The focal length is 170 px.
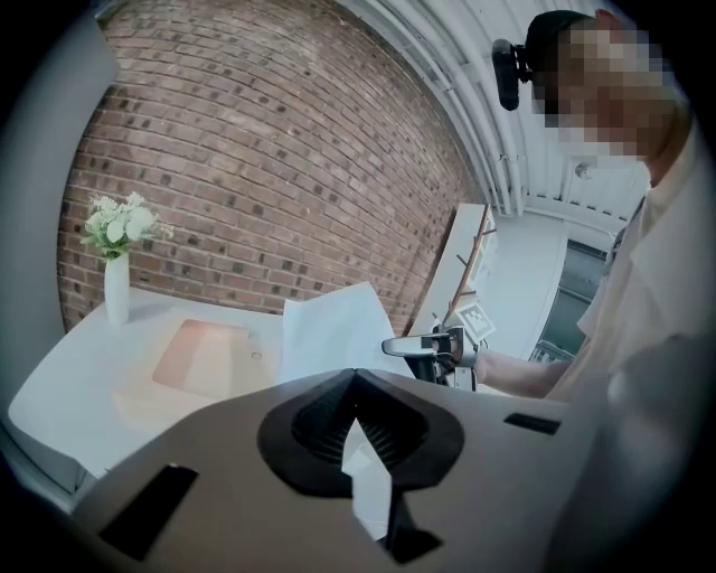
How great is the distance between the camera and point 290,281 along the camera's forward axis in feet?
2.387

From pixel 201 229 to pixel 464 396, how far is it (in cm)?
76.1

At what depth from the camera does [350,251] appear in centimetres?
86.1

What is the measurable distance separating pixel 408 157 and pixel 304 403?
122.3 centimetres

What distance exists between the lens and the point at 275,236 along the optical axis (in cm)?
62.9

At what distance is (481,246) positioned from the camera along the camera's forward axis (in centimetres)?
117.6

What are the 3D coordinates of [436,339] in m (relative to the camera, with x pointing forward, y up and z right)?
(0.241, -0.081, 0.125)

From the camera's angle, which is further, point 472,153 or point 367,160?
point 472,153

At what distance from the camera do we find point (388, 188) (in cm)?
86.4

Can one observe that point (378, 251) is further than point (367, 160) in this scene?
Yes

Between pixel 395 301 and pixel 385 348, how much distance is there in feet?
3.336

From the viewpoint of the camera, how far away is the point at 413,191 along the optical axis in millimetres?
981

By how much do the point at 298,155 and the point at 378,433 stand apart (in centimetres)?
81.7

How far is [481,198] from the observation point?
170.7 cm

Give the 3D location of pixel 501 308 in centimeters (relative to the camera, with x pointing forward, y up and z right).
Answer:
(173.5, -26.5, 183.5)

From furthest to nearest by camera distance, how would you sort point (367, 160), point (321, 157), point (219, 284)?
point (367, 160)
point (321, 157)
point (219, 284)

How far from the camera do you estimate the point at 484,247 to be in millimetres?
1250
